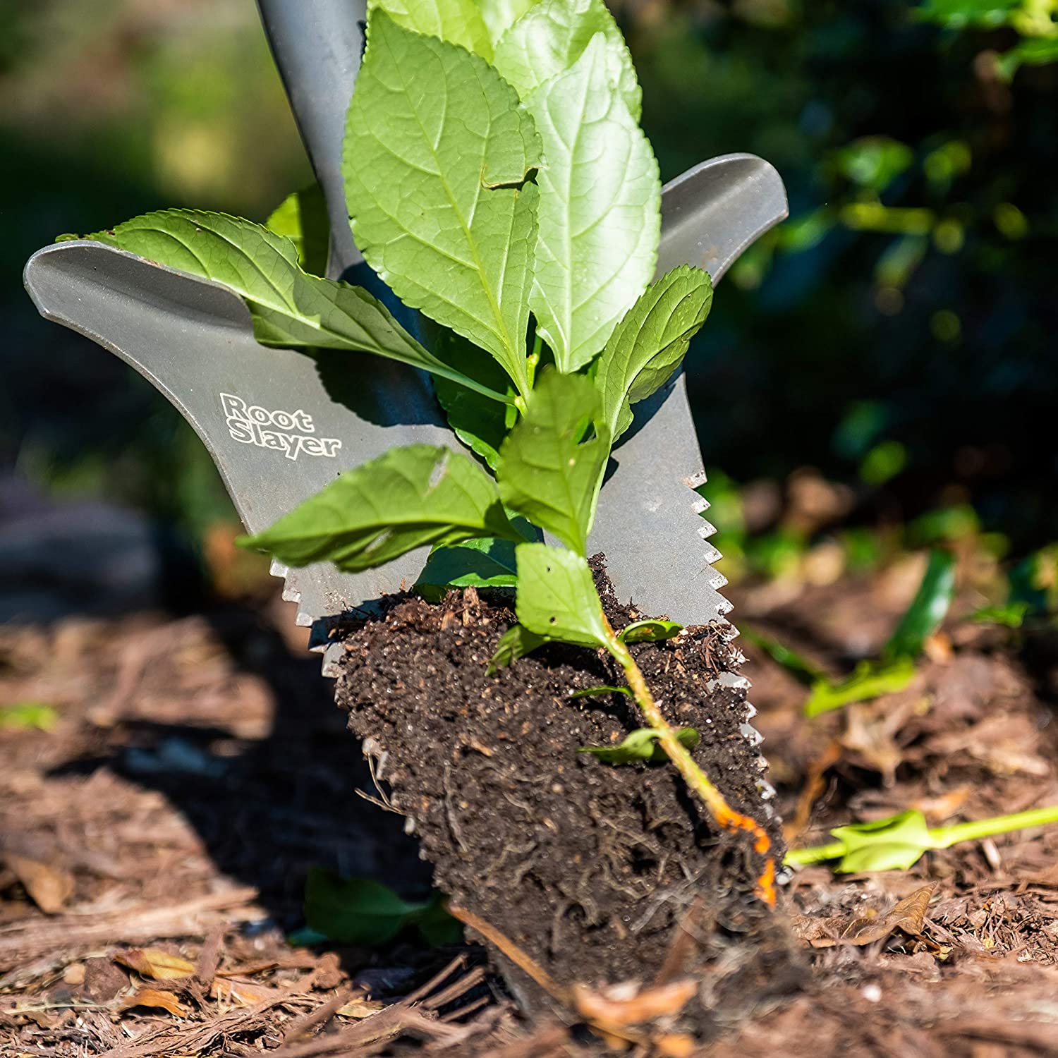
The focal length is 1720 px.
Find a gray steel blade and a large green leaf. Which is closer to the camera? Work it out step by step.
Gray steel blade: at (666, 421), depth ≈ 50.1 cm
Large green leaf: at (275, 286), depth ≈ 45.4 cm
Comparison: 45.4 < 50.1
Closer: large green leaf
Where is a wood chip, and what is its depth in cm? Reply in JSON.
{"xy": [865, 924], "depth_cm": 47.5}
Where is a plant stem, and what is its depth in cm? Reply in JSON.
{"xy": [694, 770], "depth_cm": 43.0}
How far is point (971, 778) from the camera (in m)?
0.61
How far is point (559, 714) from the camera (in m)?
0.45
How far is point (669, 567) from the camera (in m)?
0.48
